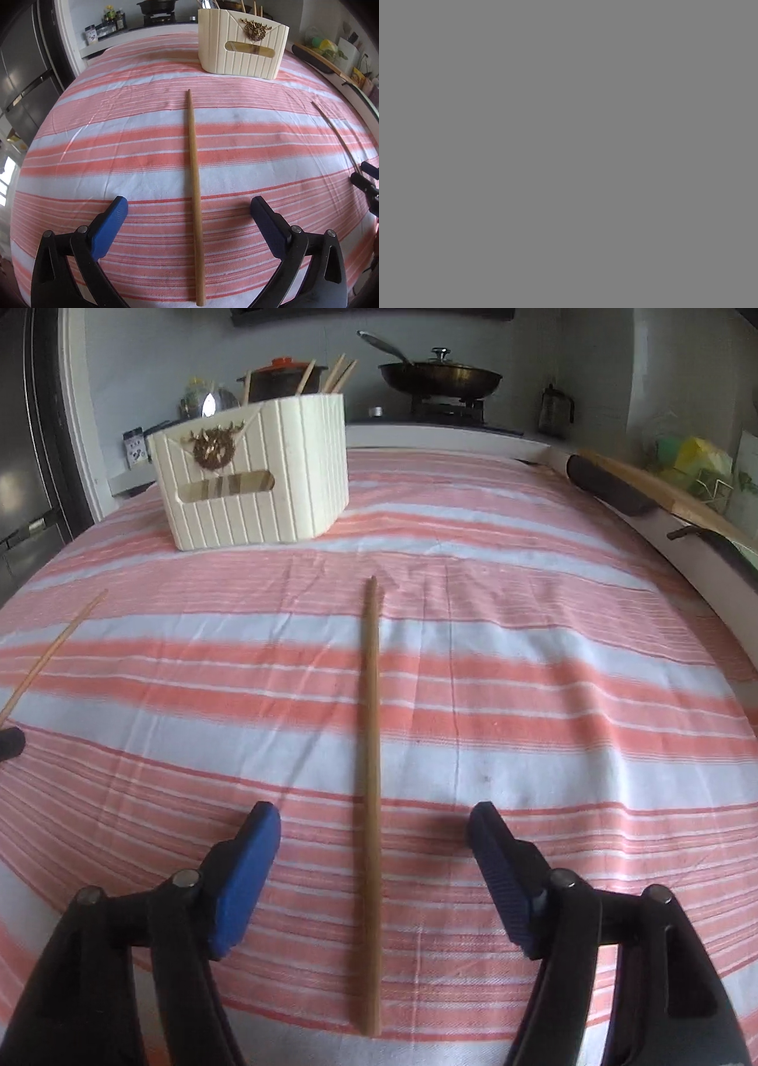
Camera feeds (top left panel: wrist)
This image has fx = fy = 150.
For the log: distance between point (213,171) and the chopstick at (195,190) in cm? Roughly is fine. The distance is about 2 centimeters.
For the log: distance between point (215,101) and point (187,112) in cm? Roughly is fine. The distance is about 4 centimeters.
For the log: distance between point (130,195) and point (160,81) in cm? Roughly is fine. The distance is about 18 centimeters.
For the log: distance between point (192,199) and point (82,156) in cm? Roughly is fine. The distance is about 13 centimeters.
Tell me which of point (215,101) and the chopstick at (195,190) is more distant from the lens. That would be point (215,101).
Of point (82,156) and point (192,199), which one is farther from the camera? Probably point (82,156).
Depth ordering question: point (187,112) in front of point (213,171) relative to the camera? No.
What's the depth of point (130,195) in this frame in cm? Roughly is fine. 11 centimeters, roughly.
